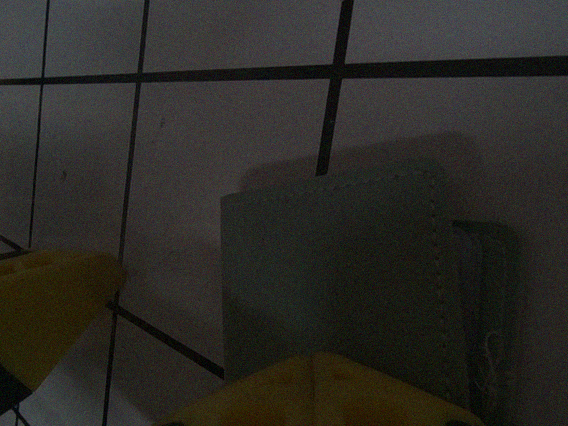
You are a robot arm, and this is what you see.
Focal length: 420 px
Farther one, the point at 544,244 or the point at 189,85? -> the point at 189,85
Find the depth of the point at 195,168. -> 15.3 cm
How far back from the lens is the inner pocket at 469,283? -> 8.8 cm
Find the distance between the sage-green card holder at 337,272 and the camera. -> 9.6 cm
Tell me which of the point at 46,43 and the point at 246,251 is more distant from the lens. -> the point at 46,43
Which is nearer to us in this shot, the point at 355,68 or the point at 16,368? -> the point at 355,68
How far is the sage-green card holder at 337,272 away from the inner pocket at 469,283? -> 2.9 cm
